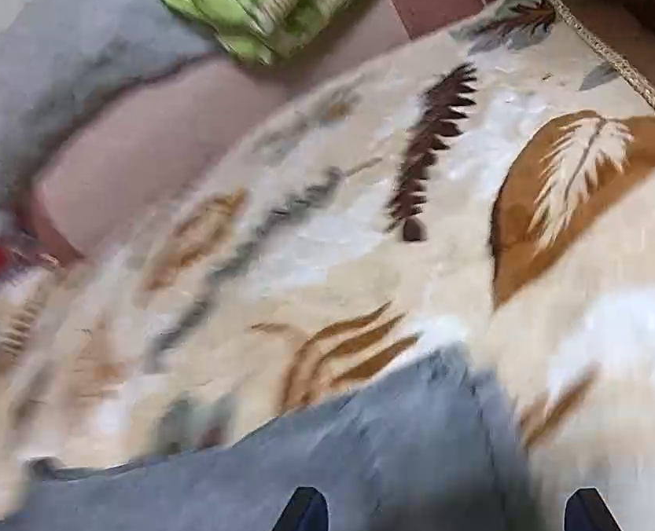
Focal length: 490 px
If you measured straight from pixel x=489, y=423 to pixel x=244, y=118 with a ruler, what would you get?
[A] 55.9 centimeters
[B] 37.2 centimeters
A
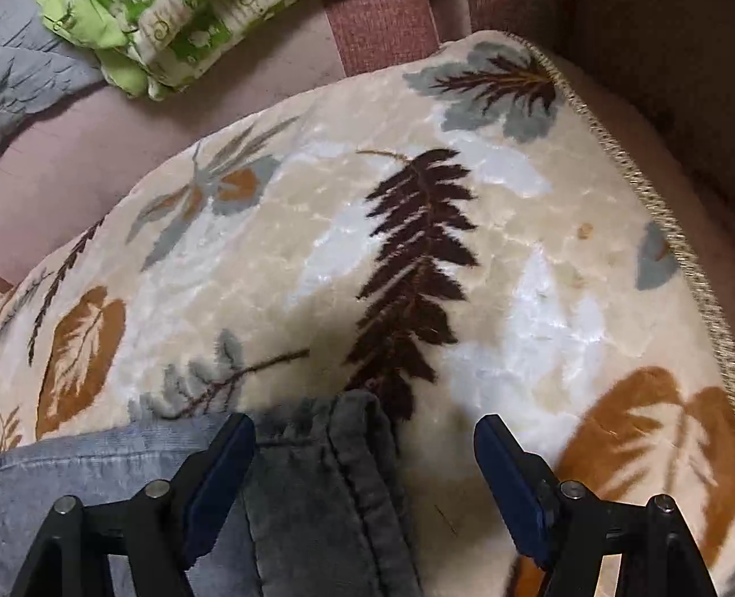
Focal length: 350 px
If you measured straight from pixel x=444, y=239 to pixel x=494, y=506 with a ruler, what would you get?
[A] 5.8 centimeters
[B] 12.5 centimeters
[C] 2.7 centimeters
B
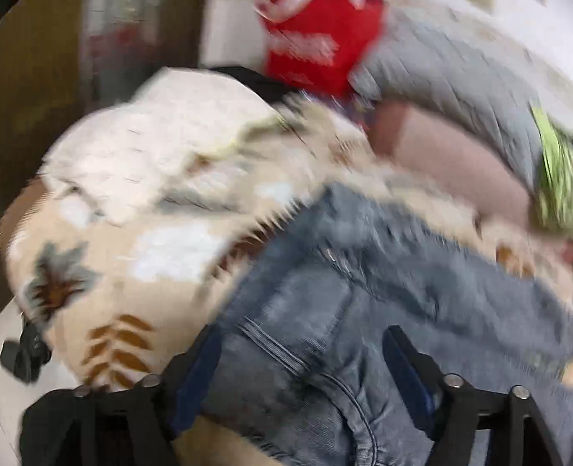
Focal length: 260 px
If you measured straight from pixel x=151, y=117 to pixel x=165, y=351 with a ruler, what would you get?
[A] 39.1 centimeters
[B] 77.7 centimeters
A
